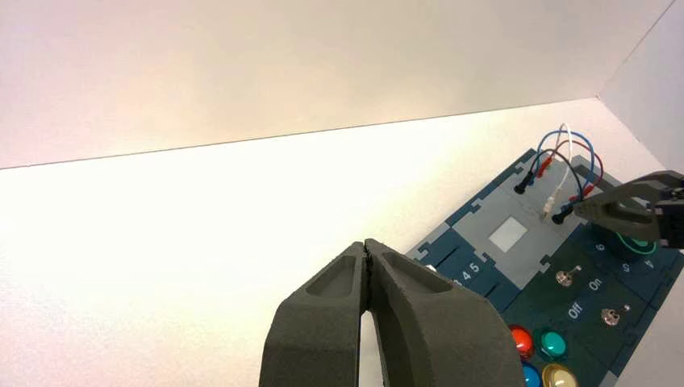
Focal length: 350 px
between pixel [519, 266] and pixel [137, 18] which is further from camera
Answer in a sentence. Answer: The farther one is pixel [519, 266].
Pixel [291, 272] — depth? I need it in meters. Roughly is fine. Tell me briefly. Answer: Estimated at 0.39 meters.
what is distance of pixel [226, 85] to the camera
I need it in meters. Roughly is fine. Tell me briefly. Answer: Close to 0.41 meters.
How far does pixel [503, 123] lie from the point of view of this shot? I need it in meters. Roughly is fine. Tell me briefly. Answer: Somewhere near 0.56 meters.
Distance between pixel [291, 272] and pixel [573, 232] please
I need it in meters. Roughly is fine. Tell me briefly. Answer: Estimated: 0.34 meters.
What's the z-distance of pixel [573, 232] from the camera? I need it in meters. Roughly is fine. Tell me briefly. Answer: Roughly 0.42 meters.
